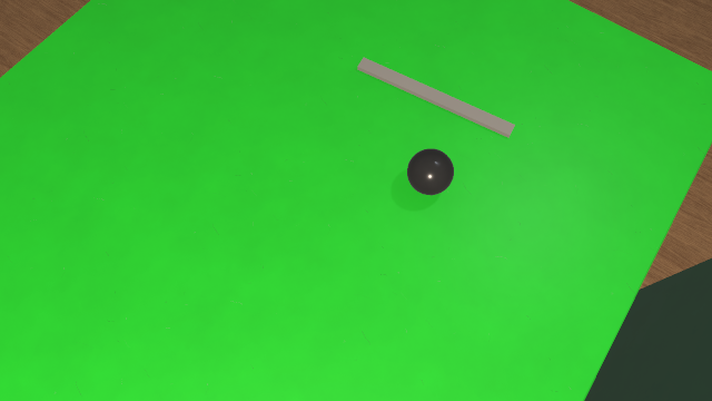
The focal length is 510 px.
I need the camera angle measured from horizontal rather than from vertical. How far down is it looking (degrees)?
67
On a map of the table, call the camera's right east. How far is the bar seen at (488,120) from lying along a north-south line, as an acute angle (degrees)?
62
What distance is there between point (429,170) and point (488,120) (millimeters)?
140
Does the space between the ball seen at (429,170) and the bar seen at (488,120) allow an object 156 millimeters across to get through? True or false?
False.
